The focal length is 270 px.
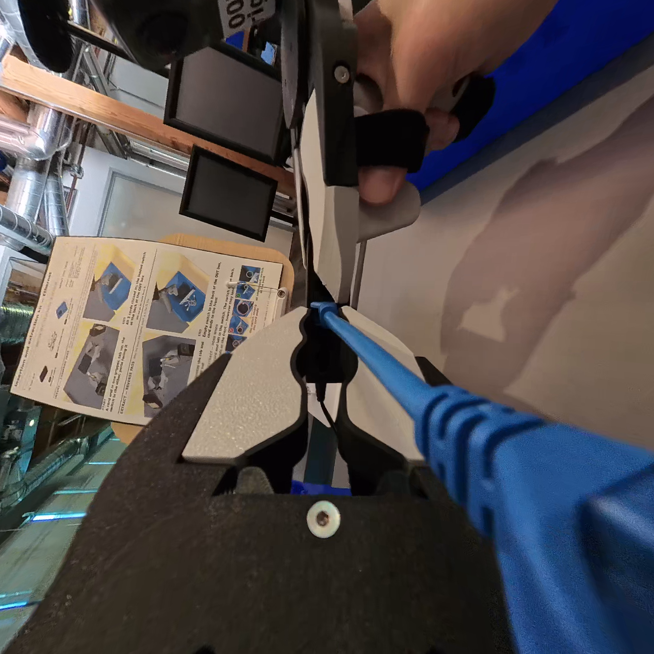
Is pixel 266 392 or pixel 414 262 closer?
pixel 266 392

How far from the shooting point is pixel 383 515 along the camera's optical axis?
50 millimetres

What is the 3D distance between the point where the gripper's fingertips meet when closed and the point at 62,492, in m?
6.741

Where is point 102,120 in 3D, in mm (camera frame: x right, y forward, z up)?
(-1904, 2329, 1756)

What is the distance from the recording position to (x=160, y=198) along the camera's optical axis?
3647 mm

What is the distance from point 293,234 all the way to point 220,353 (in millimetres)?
4208

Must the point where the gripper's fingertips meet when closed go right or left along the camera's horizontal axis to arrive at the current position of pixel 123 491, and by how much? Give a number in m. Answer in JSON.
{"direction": "left", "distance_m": 0.041}

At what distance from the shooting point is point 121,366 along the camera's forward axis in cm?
42.4

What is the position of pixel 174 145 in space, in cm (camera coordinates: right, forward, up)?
(-142.0, 255.1, 168.6)

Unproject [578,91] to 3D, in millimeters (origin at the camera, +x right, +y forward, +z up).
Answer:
(205, 223, 191)

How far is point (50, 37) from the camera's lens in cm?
132.5

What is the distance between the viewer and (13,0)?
6.510 ft

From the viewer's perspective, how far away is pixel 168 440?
66 millimetres

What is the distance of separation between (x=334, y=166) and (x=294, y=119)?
6.6cm

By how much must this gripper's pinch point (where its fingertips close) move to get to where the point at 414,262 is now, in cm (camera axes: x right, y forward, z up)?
(11.9, 22.8, 8.0)

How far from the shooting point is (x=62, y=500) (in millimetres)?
4328

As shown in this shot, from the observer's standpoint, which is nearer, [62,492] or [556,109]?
[556,109]

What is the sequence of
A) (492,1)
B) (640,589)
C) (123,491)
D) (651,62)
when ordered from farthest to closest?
(651,62) → (492,1) → (123,491) → (640,589)

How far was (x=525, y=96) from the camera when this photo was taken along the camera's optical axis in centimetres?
23.7

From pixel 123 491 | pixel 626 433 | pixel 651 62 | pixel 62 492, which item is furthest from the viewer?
pixel 62 492

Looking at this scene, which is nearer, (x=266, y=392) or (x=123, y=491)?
(x=123, y=491)

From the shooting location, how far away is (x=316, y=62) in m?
0.108

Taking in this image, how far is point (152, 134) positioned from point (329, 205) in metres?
3.278

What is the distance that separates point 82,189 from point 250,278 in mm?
4252

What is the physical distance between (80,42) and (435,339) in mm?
4143

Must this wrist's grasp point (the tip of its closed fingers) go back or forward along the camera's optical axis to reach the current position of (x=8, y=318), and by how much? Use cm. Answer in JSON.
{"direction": "forward", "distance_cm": 268.4}

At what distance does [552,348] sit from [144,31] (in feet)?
0.988
